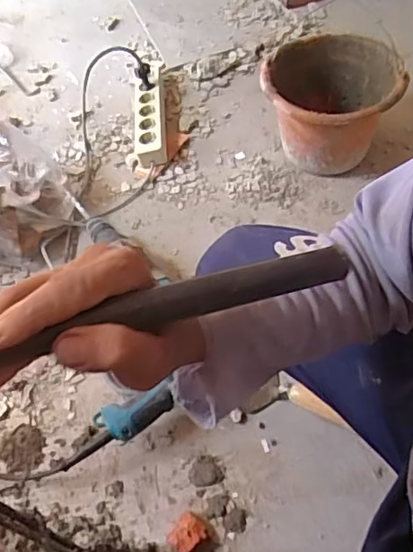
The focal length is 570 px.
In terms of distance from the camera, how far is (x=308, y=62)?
110.9 centimetres

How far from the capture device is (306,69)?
1.114m

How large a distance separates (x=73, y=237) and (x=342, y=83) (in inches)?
23.41

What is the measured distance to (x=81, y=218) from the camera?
1048 mm

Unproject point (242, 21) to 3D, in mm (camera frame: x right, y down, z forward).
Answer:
(90, -631, 1394)

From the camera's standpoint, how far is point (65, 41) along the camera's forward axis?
4.708 feet

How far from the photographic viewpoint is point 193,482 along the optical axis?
78.5cm

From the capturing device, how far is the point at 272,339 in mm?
406

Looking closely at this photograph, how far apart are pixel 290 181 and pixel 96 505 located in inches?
25.34

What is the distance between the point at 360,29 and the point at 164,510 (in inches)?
45.41

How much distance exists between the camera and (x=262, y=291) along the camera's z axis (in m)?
0.319

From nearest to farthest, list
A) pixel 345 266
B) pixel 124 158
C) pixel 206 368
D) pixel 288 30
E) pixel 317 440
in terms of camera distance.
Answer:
pixel 345 266, pixel 206 368, pixel 317 440, pixel 124 158, pixel 288 30

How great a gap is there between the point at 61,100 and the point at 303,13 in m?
0.628

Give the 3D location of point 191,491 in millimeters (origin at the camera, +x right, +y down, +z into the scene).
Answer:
(-20, 289, 779)

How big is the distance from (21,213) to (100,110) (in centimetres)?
37.0

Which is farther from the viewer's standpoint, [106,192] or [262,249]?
[106,192]

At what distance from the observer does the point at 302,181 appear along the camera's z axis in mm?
1064

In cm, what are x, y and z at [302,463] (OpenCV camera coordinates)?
(12.9, 25.2, 78.1)

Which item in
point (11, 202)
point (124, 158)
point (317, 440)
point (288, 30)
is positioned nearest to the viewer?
point (317, 440)

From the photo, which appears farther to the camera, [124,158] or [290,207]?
[124,158]

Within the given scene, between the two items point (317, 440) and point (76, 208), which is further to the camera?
point (76, 208)

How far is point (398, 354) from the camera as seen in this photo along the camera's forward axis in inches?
21.09

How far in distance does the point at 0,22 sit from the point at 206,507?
4.519ft
